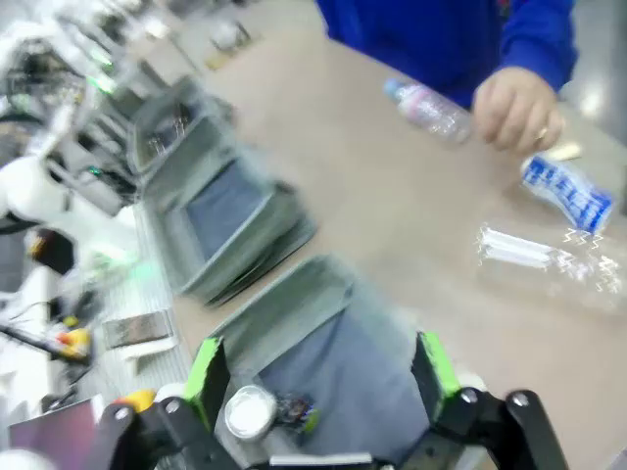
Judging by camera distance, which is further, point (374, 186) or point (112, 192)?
point (112, 192)

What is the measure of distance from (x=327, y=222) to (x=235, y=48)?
283.7cm

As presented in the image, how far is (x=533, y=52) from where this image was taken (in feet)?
1.05

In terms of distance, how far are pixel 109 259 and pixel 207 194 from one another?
0.47m

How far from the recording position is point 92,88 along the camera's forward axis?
193.1 cm

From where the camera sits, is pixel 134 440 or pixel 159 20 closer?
pixel 134 440

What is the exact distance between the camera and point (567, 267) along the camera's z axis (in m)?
0.35

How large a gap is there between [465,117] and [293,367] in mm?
457

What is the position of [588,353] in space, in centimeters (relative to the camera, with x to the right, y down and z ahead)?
(30.4, 12.4, 29.2)

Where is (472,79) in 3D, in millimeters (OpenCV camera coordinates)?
(335, -343, 639)

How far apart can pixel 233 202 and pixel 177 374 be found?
383mm

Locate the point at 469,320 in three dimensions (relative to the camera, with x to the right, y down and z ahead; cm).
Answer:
(18.0, 9.1, 37.5)

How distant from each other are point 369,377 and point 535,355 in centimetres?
19.3

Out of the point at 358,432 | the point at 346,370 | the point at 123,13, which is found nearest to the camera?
the point at 358,432

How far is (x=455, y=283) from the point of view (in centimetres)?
40.3

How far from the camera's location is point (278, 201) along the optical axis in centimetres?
45.1

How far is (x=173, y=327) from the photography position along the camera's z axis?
733mm

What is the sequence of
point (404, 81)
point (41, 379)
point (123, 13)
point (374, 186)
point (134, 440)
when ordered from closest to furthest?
point (134, 440) → point (374, 186) → point (404, 81) → point (41, 379) → point (123, 13)

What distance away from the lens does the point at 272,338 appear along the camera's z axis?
1.494 ft

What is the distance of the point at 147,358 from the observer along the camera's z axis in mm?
716

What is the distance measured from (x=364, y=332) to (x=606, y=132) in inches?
65.84

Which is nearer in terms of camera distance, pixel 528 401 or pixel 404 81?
pixel 528 401

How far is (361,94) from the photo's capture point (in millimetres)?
632
